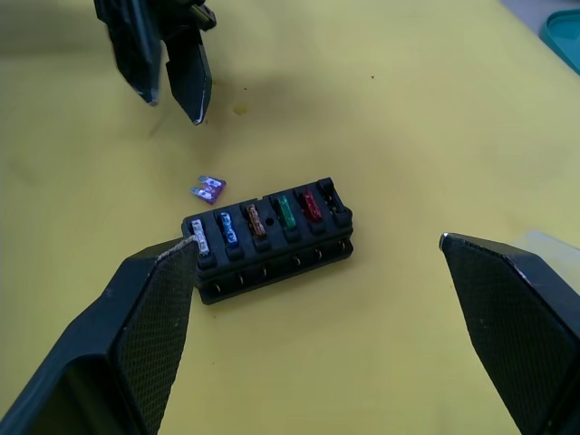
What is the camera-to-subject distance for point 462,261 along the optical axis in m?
0.09

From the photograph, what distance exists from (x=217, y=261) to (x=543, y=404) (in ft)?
0.48

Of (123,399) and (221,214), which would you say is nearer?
(123,399)

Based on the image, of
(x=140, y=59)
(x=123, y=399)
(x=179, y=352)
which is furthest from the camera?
(x=140, y=59)

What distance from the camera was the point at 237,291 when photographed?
198 mm

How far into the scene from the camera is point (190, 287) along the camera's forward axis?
96mm

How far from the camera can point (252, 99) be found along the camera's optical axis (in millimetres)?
279

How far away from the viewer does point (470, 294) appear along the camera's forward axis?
89mm

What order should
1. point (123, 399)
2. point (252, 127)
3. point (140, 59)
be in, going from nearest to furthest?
point (123, 399) < point (140, 59) < point (252, 127)

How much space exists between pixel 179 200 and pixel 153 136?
0.06m

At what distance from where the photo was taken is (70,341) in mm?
58

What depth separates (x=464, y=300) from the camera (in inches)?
3.67

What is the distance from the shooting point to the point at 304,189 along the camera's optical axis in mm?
212

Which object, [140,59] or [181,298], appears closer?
[181,298]

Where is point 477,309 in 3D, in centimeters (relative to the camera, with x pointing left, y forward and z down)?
(-4.6, 8.6, 2.3)

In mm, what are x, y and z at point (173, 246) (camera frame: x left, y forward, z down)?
(28, 85, 8)

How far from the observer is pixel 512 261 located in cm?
7.3

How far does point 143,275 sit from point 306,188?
0.499 feet

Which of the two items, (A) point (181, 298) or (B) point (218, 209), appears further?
(B) point (218, 209)

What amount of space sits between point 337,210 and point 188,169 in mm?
105

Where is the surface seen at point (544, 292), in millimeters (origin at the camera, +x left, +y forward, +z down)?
(-47, 65, 14)

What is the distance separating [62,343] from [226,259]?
5.06 inches
